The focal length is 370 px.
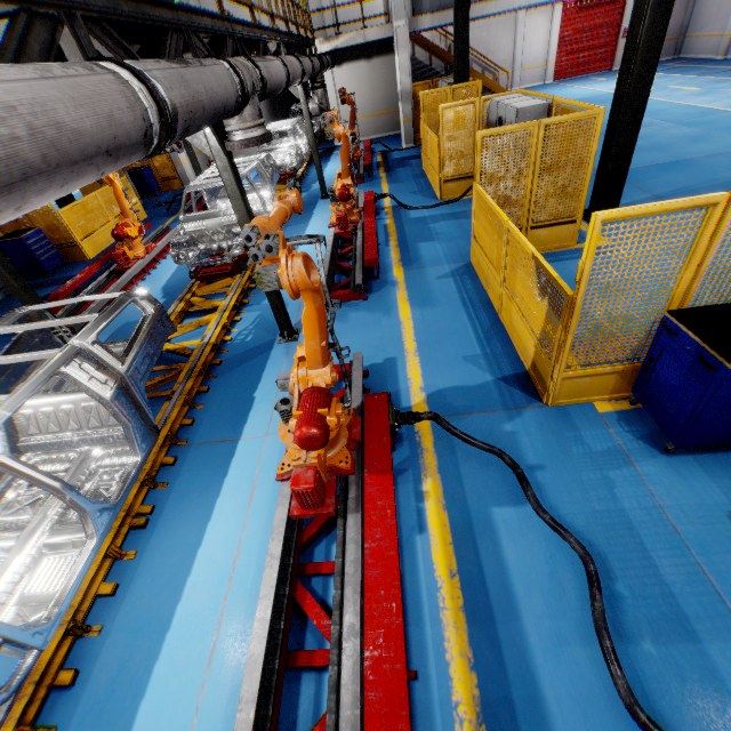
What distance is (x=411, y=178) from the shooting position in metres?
12.6

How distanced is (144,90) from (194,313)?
19.6ft

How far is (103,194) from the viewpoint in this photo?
40.9 feet

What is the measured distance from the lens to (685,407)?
133 inches

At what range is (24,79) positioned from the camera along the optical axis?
4.80 feet

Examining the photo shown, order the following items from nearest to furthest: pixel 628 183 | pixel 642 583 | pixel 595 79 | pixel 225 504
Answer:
pixel 642 583 → pixel 225 504 → pixel 628 183 → pixel 595 79

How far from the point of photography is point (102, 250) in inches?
475

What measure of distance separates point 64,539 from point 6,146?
377cm

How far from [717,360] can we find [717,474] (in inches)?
50.1

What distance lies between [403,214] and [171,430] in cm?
807

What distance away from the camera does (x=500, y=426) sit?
4246 mm

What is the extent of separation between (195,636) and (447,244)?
25.6ft

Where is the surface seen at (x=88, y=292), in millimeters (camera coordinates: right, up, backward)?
(-6566, 1719, -8664)

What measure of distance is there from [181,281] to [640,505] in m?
9.67

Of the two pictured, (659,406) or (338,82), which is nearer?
(659,406)

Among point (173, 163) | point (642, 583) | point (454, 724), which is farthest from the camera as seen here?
point (173, 163)

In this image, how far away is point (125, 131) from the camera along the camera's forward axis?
1925mm

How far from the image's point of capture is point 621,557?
305 centimetres

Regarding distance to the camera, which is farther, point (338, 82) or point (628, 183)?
point (338, 82)

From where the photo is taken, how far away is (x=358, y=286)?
684 cm

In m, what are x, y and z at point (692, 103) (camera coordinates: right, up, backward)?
(12.67, 10.15, -14.16)

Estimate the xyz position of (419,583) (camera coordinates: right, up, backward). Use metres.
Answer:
(0.47, -1.88, -3.16)

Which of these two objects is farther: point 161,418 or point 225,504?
point 161,418
